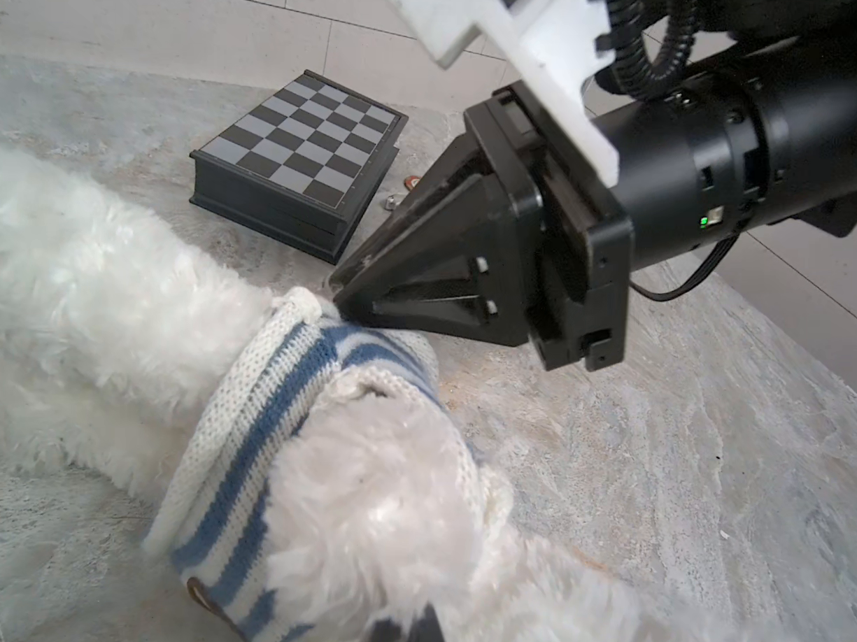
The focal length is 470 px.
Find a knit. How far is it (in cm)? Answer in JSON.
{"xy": [304, 347], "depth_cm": 13.1}
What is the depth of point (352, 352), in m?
0.136
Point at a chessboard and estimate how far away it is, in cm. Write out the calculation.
Pixel: (290, 173)
Edges: (229, 127), (374, 193)
Size in the image = √((374 − 229)² + (193 − 127)²) = 159 px
Physical size ≈ 13.1 cm
Distance from the camera = focal length × physical size ÷ size in the image = 470 × 13.1 ÷ 159 = 38.7 cm
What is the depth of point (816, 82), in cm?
14.7
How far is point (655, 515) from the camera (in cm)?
32.7
